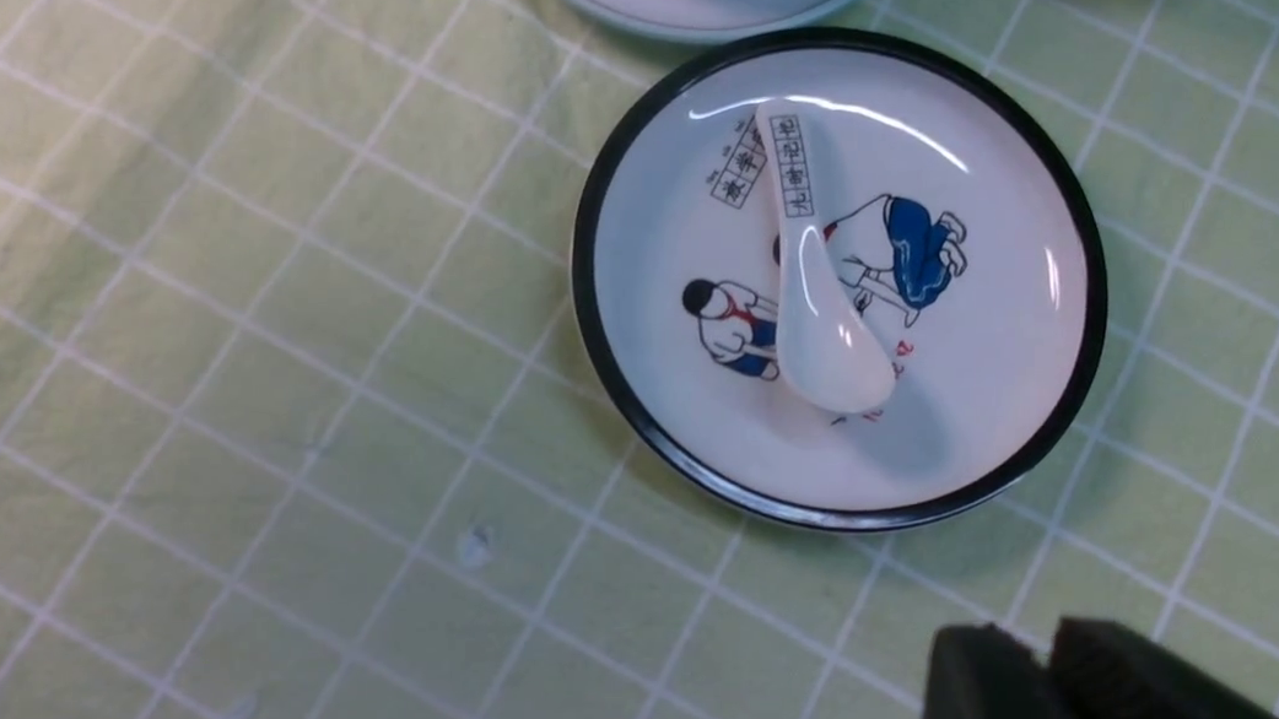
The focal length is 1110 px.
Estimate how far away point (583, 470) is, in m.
0.394
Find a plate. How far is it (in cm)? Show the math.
Pixel: (949, 201)
Endpoints: (573, 235), (1104, 323)
Size in the image = sqrt((1104 - 573)^2 + (323 - 235)^2) = 538 px
True size: about 19.0 cm
Depth = focal length * true size / size in the image = 1110 * 19.0 / 538 = 39.2 cm
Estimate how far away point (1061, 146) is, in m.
0.437
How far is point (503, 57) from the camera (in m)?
0.433
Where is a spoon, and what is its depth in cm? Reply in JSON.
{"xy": [834, 361], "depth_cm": 38.3}
